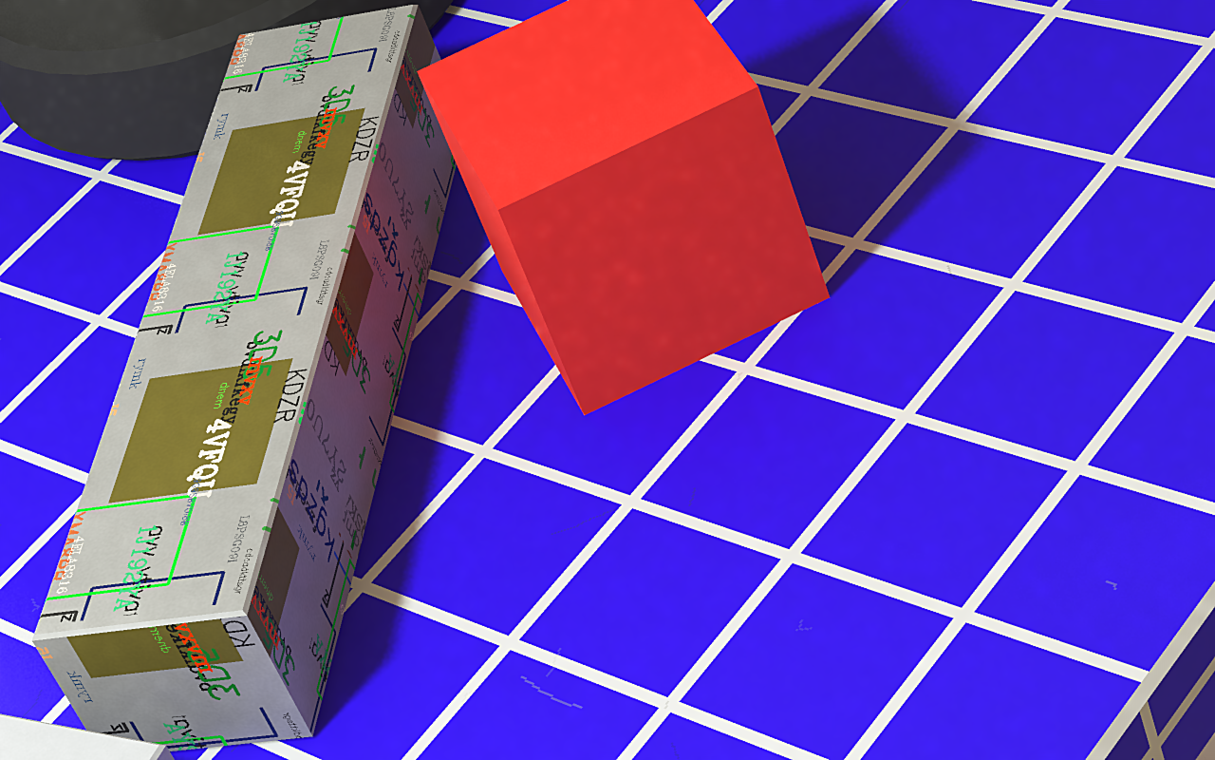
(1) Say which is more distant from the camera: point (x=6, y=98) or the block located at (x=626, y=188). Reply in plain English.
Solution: point (x=6, y=98)
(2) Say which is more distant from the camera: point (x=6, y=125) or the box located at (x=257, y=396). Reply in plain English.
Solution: point (x=6, y=125)
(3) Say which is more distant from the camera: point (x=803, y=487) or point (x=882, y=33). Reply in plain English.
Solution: point (x=882, y=33)
